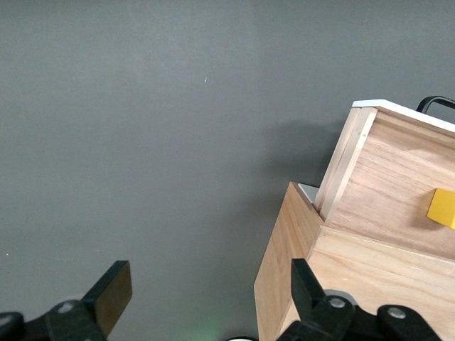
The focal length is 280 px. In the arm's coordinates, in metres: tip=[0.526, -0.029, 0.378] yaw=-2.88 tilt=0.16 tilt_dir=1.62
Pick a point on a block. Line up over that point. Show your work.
Block: at (441, 212)
Spot straight below the gripper: (230, 157)
Error right in the image: about 0.313 m
Error up in the image: about -0.058 m
Image right, in the arm's axes = (cos(yaw), sin(yaw)) = (cos(-2.88), sin(-2.88)) = (-0.966, -0.259)
Image up, in the arm's axes = (-sin(yaw), cos(yaw)) = (0.259, -0.966)
Move = error right * image right + error up * image up = 0.313 * (-0.966, -0.259) + (-0.058) * (0.259, -0.966) = (-0.317, -0.025) m
Goal = tip + move = (0.526, -0.029) + (-0.317, -0.025) = (0.209, -0.054) m
Length of the move = sqrt((-0.317)^2 + (-0.025)^2) = 0.318 m
Lined up already (within 0.02 m)? 0.318 >= 0.02, so no
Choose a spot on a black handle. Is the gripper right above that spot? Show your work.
Black handle: at (427, 101)
Spot straight below the gripper: (230, 157)
Error right in the image: about 0.274 m
Error up in the image: about 0.102 m
Image right, in the arm's axes = (cos(yaw), sin(yaw)) = (cos(-2.88), sin(-2.88)) = (-0.966, -0.259)
Image up, in the arm's axes = (-sin(yaw), cos(yaw)) = (0.259, -0.966)
Move = error right * image right + error up * image up = 0.274 * (-0.966, -0.259) + 0.102 * (0.259, -0.966) = (-0.238, -0.169) m
Goal = tip + move = (0.526, -0.029) + (-0.238, -0.169) = (0.288, -0.198) m
Length of the move = sqrt((-0.238)^2 + (-0.169)^2) = 0.292 m
Lined up (within 0.02 m)? 0.292 >= 0.02, so no
